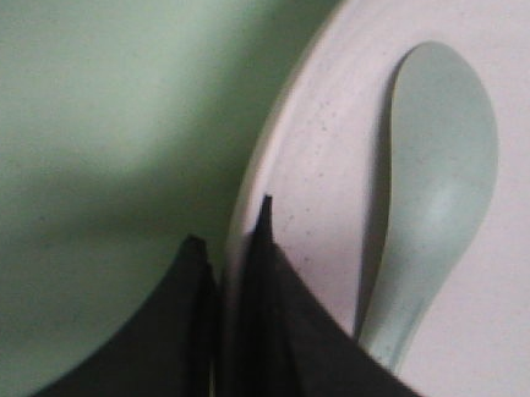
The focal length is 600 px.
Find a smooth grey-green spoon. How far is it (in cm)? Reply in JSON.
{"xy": [444, 130], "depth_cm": 17.0}
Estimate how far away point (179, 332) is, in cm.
8.3
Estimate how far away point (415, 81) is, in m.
0.170
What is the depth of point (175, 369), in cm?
7.3
